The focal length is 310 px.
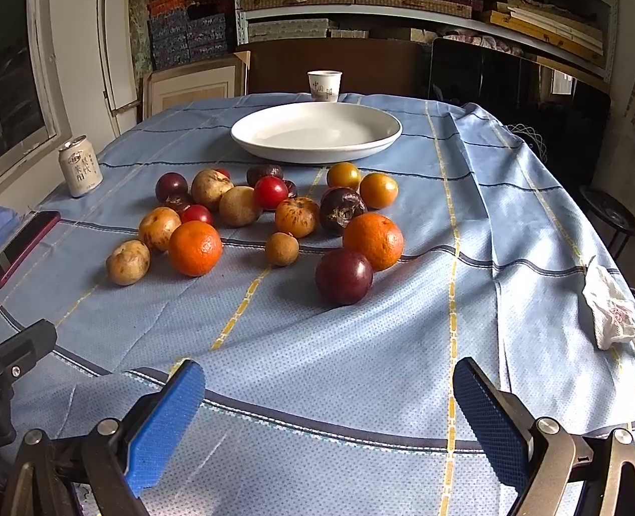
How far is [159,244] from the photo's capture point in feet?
0.838

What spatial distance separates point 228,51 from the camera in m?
1.336

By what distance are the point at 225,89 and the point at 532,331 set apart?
158.0 cm

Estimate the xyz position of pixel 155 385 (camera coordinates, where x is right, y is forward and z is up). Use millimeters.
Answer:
(-90, 143, -69)

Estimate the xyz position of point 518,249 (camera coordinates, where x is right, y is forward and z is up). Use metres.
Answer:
(0.197, 0.258, 0.010)

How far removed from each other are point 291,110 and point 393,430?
535mm

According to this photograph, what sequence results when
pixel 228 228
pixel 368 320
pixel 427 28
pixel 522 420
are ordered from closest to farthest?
pixel 522 420 → pixel 368 320 → pixel 228 228 → pixel 427 28

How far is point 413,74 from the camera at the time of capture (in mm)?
1188

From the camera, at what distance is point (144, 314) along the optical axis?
0.207 metres

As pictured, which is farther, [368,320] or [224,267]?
[224,267]

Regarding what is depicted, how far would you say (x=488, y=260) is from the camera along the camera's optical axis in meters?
0.248

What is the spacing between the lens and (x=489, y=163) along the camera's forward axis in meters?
0.411

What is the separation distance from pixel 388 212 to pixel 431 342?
0.160m

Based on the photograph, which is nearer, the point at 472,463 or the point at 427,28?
the point at 472,463

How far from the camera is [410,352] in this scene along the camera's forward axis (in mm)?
183

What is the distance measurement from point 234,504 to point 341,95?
2.558ft

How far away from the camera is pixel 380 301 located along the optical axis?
20.8cm

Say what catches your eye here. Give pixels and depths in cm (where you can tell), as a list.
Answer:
- crumpled tissue [612,311]
- white plate [378,144]: 36.5 cm
- dark plum [343,276]: 20.3 cm
